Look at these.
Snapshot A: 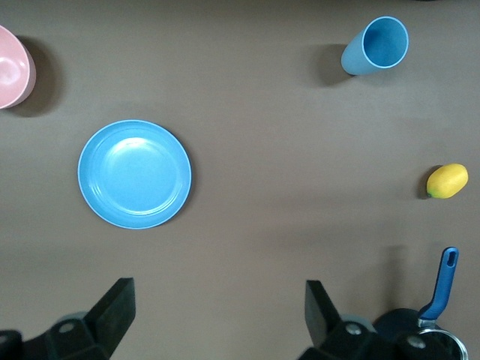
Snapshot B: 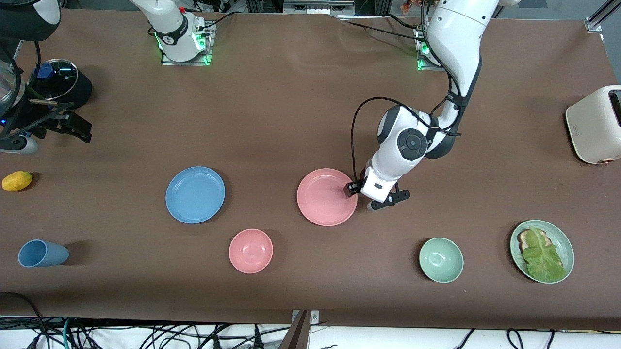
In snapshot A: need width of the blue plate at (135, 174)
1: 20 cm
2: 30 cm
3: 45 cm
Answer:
1
